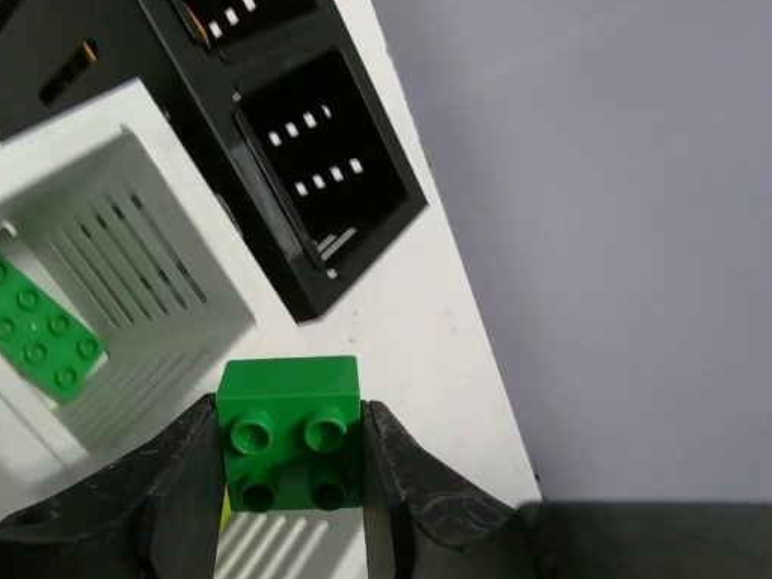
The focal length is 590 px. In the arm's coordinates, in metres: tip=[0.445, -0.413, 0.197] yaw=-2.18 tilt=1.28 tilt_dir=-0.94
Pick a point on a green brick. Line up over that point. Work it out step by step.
Green brick: pixel (288, 413)
Where the gripper would land: (184, 426)
Offset right in the image ≈ -0.014 m (measured in the arm's xy plane; from this camera angle, the point appears right of the landing spot)
Offset up in the image ≈ -0.004 m
Image right, in the arm's axes = (cos(yaw), sin(yaw)) = (cos(-2.18), sin(-2.18)) = (-0.572, -0.820)
Image up, in the arm's axes = (-sin(yaw), cos(yaw)) = (0.820, -0.572)
Move = offset right × image right + offset up × image up = -0.014 × (-0.572, -0.820) + (-0.004) × (0.820, -0.572) = (0.005, 0.014) m
Target = tip + move = (0.445, -0.413) + (0.005, 0.014) = (0.450, -0.399) m
Distance to move = √(0.005² + 0.014²) = 0.015 m
Already lined up (within 0.02 m)? 0.015 < 0.02, so yes
